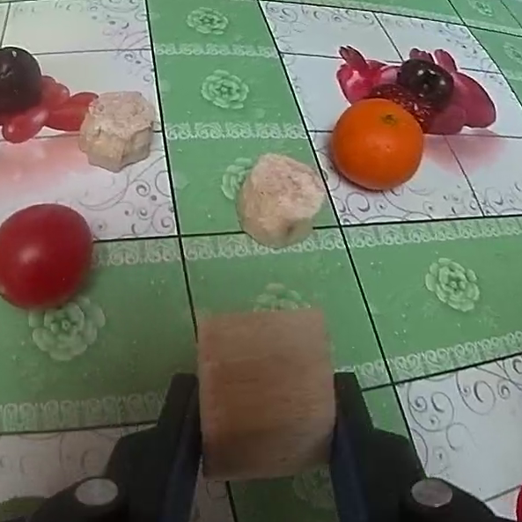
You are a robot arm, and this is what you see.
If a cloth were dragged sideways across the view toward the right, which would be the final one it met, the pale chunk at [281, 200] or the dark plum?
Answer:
the pale chunk
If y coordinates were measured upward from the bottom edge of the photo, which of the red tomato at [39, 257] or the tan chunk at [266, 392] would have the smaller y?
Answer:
the tan chunk
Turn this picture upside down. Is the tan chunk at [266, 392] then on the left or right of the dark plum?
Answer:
left
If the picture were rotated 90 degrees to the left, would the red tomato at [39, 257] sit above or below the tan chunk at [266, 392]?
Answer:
below
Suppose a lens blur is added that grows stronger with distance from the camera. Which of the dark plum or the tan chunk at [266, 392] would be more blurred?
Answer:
the dark plum
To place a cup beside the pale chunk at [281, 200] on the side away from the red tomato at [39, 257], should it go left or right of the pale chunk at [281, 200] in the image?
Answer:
right
